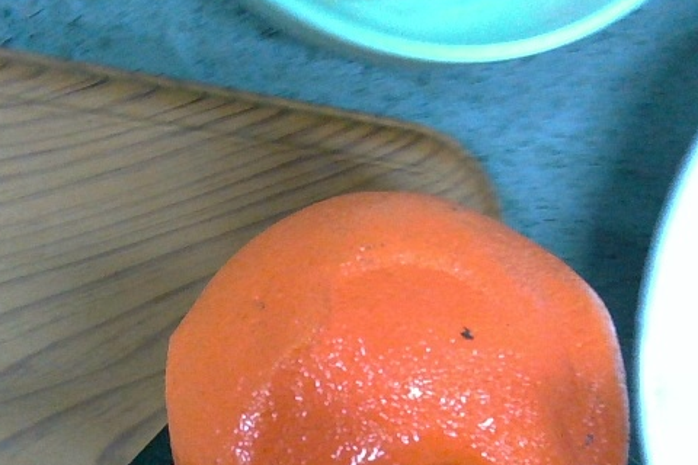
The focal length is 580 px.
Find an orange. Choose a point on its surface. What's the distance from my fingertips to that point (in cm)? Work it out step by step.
Where the fingertips would meet: at (376, 426), depth ~ 10.2 cm
Orange: at (391, 366), depth ~ 6.8 cm
Ahead = object depth - fingertip depth = 6.8 - 10.2 = -3.4 cm
Right of the fingertips ~ -0.2 cm
Down from the fingertips ~ -1.3 cm
Total distance = sqrt(ahead**2 + right**2 + down**2) = sqrt((-3.4)**2 + (-0.2)**2 + (-1.3)**2) = 3.6 cm
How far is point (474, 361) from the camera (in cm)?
6.8
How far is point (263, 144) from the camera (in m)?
0.149
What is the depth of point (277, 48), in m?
0.157
